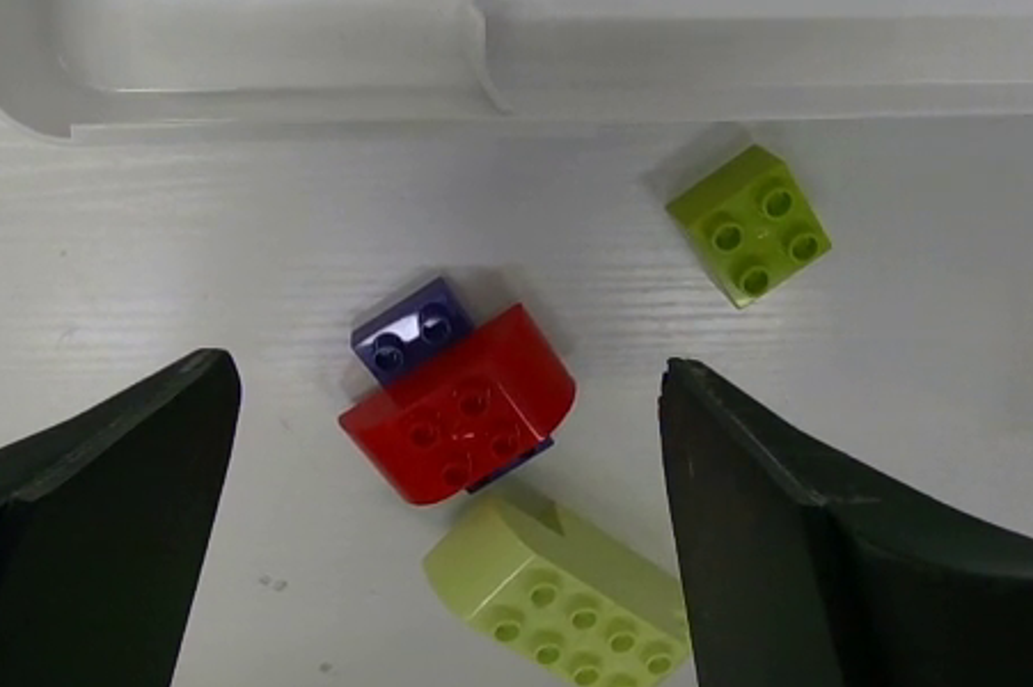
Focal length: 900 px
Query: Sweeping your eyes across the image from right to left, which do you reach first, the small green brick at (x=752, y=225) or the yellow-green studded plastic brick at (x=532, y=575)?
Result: The small green brick.
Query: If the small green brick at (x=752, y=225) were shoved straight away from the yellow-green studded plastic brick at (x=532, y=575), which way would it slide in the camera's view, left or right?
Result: Right.
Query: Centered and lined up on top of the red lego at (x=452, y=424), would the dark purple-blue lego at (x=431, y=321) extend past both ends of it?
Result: No.
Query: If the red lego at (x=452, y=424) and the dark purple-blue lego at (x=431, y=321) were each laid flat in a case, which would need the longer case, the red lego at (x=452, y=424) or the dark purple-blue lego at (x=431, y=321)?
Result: The red lego.
